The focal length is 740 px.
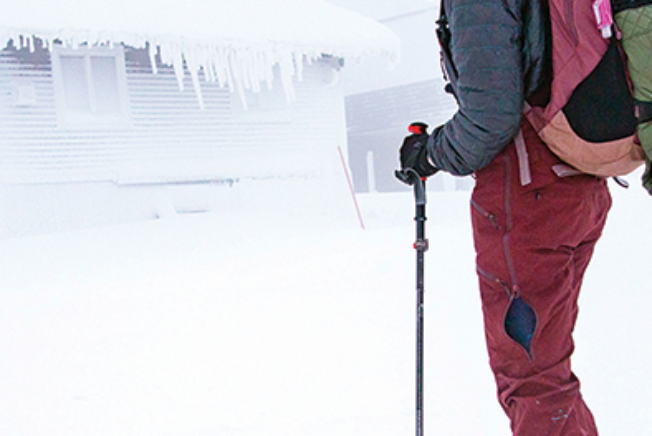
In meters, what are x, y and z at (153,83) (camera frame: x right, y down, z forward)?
(-2.89, -2.23, 12.33)

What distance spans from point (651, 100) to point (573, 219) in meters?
0.29

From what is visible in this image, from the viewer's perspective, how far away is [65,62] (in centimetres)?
1172

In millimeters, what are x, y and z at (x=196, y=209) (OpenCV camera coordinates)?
(-2175, -135, 12319)

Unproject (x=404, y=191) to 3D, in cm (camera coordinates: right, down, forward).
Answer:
(209, -70, 1995)

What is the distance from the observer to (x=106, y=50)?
11.9 m

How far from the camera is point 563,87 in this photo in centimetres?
158

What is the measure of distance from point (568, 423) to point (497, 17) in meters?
0.89

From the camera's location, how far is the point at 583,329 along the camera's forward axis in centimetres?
469

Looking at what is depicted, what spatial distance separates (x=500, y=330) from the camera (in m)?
1.71

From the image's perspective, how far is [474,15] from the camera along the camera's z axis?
1.56 meters

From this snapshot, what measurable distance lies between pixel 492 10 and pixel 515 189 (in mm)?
389

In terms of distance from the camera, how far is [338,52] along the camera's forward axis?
12.1m

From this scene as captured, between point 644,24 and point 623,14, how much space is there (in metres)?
0.05

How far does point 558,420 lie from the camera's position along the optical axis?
5.43 feet

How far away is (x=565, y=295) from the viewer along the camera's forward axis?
5.45ft

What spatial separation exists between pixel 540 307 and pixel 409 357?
8.79 feet
